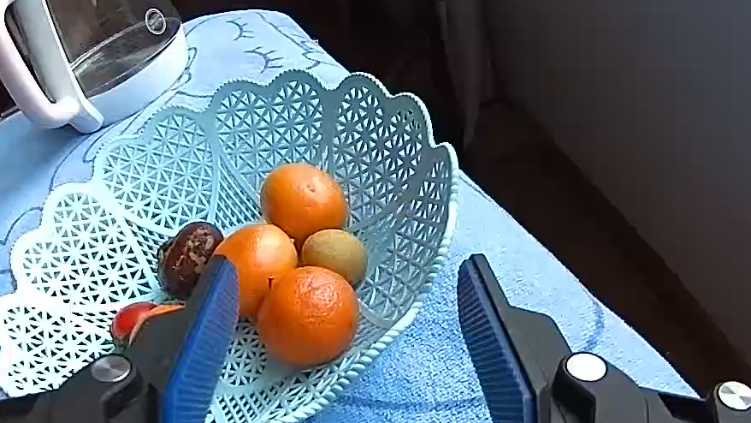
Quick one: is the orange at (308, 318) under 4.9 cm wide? yes
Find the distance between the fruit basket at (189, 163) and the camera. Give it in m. 0.293 m
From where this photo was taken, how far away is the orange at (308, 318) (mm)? 177 mm
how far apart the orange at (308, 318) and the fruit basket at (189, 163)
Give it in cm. 14.6 cm
